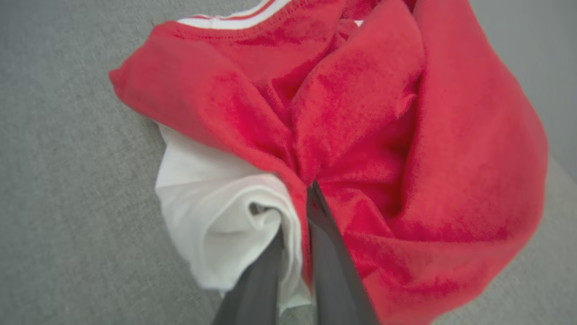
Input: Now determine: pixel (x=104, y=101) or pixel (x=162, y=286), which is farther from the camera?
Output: pixel (x=104, y=101)
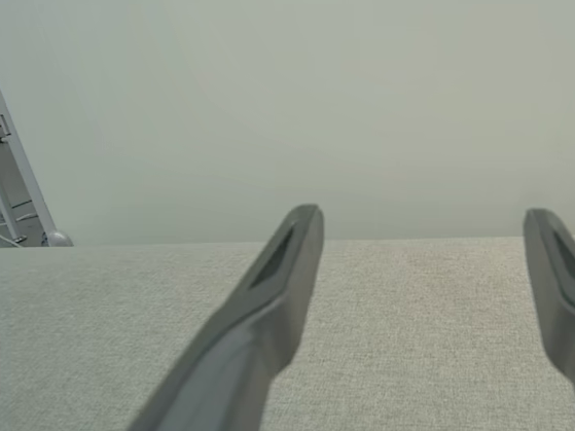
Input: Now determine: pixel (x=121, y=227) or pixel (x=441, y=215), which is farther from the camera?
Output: pixel (x=121, y=227)
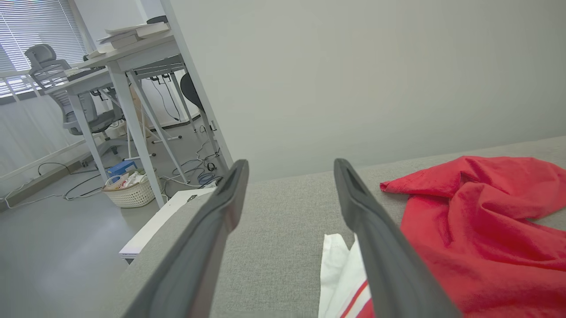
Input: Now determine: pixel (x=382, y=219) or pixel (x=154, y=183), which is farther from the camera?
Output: pixel (x=154, y=183)
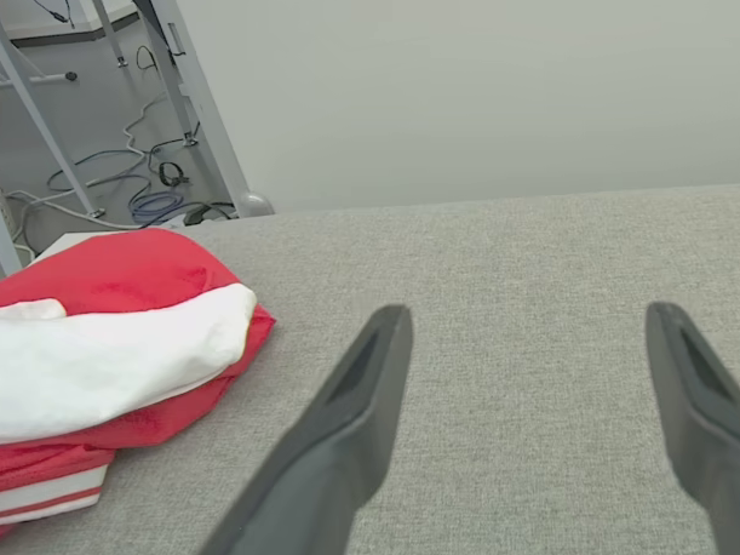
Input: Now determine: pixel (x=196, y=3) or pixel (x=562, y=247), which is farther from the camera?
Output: pixel (x=196, y=3)
